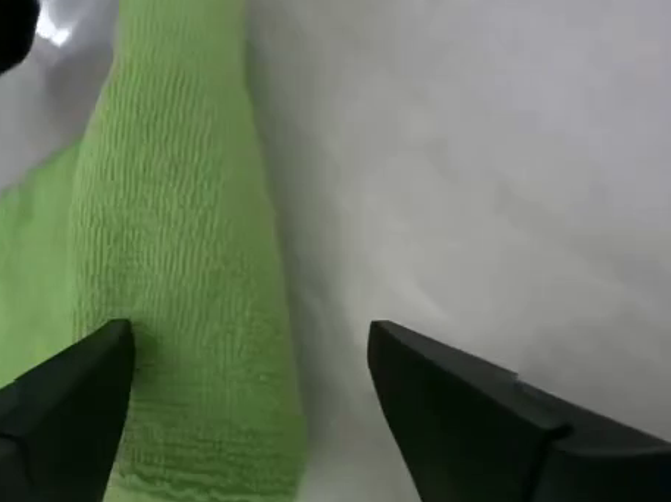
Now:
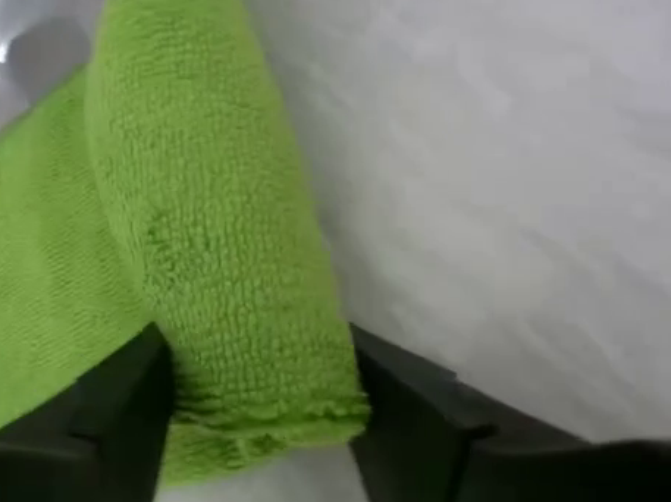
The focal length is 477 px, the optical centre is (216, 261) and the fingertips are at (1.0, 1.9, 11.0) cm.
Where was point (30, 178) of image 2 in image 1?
[59, 220]
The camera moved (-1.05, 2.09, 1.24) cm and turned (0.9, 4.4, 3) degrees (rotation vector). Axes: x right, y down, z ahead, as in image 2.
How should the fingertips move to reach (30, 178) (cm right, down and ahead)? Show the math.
Same point in image 1: (59, 220)
Lens distortion: small
Without the rotation = (59, 220) rotated by (-0.9, -4.4, -3) degrees = (16, 236)
Disparity in y = 236 - 178 = 58 px
Pixels from centre = 236 - 261 = -25 px
Depth = (focal length * move down - pixels from centre * move ahead) / disparity = (477 * 2.09 - (-25) * 1.24) / 58 = (996.93 - (-31)) / 58 = 1027.93 / 58 = 17.7 cm
Right of the camera = (x - centre x) * depth / focal length = (30 - 216) * 17.7 / 477 = -6.9 cm
Down from the camera = (y - centre y) * depth / focal length = (178 - 261) * 17.7 / 477 = -3.1 cm
Offset = (right, down, depth) - fingertips = (-6.9, -3.1, 17.7) - (1.0, 1.9, 11.0) = (-7.9, -5.0, 6.7) cm
Is that point where the fingertips would close? no
